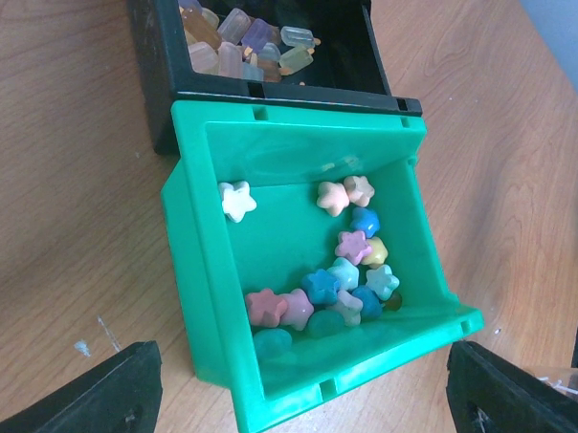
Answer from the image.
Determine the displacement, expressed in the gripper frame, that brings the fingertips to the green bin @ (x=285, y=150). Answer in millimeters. left: 10 / up: 29 / forward: 114
